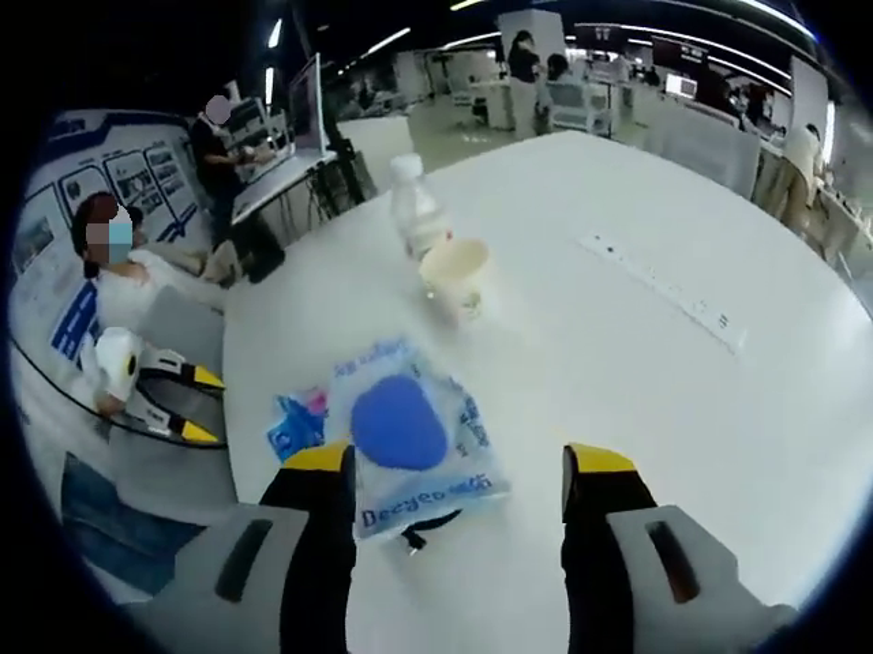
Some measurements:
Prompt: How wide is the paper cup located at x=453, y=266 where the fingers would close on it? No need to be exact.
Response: Close to 6 cm.

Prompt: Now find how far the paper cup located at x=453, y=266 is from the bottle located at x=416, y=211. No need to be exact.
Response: Roughly 7 cm.

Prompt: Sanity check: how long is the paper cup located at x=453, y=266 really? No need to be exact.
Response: 8 cm or so.

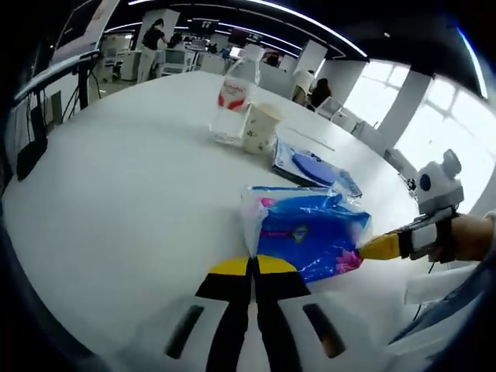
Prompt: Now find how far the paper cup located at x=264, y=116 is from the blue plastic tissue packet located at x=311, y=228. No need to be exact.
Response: Roughly 18 cm.

